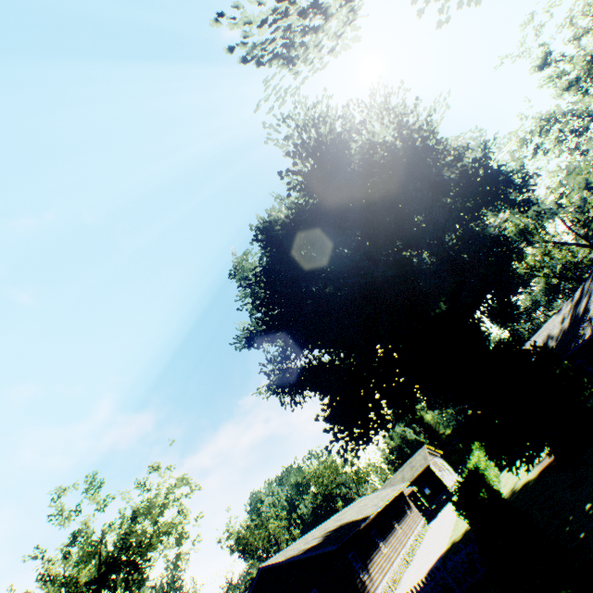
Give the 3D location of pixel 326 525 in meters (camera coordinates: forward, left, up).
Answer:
(27.75, -2.82, -21.46)

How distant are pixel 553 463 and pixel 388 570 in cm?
1489

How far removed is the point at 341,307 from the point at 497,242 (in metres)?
16.0

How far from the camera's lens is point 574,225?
126 ft

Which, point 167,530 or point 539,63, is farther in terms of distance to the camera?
point 539,63

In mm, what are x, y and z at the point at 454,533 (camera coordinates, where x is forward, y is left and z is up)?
(23031, -12271, -18389)

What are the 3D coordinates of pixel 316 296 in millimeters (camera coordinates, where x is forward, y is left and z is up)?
(21297, -1431, 33)

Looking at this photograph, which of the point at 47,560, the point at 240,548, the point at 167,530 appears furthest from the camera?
the point at 240,548

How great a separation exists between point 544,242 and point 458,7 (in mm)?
37610

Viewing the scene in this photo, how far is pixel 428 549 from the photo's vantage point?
25219mm

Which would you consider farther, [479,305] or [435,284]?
[479,305]

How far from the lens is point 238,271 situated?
3050 cm

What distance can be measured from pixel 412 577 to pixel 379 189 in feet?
90.6

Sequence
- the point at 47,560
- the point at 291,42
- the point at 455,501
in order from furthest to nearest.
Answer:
the point at 47,560, the point at 455,501, the point at 291,42

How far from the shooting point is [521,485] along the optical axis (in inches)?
778

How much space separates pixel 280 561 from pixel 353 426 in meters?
10.6

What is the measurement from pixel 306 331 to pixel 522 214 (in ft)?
62.0

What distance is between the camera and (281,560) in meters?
21.2

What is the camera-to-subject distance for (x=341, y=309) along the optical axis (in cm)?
2295

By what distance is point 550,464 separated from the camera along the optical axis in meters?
18.4

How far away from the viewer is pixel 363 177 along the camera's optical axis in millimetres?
18000

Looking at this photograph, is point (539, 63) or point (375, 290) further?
point (539, 63)

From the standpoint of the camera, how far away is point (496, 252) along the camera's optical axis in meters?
27.2
